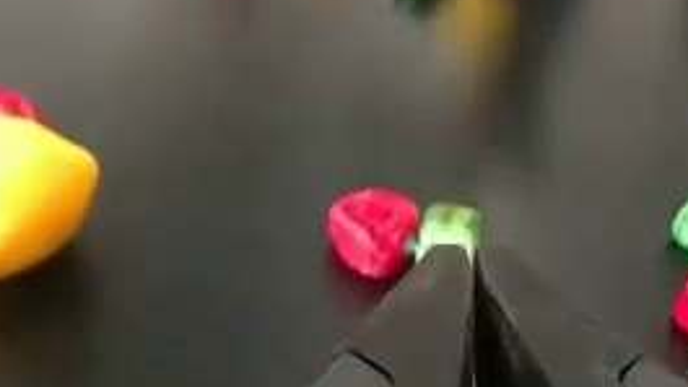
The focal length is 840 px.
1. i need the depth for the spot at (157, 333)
I'd estimate 310 mm.
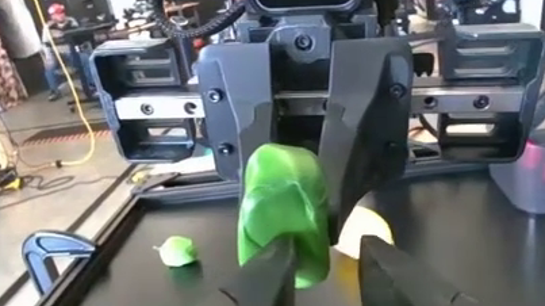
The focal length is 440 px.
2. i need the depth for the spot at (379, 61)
I'd estimate 157 mm.
